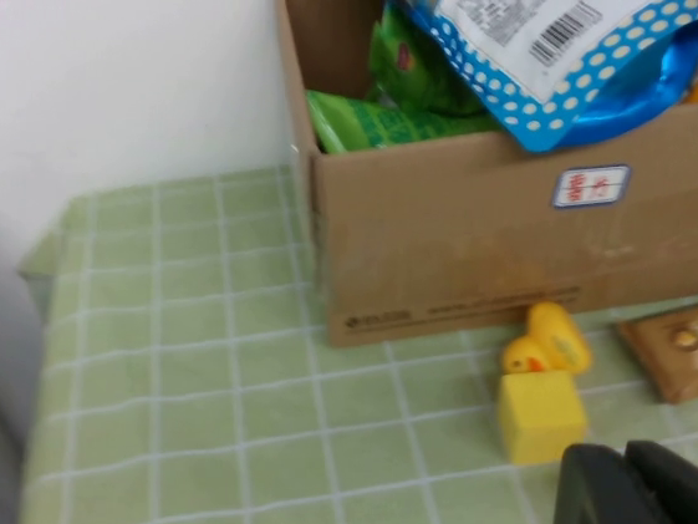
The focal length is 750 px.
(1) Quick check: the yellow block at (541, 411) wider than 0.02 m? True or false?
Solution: true
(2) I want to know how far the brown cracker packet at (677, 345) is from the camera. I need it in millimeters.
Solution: 456 mm
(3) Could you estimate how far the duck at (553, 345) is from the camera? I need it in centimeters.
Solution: 44.8 cm
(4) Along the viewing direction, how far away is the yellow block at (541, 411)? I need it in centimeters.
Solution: 41.5 cm
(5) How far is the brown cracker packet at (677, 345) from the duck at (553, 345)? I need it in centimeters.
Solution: 7.7 cm
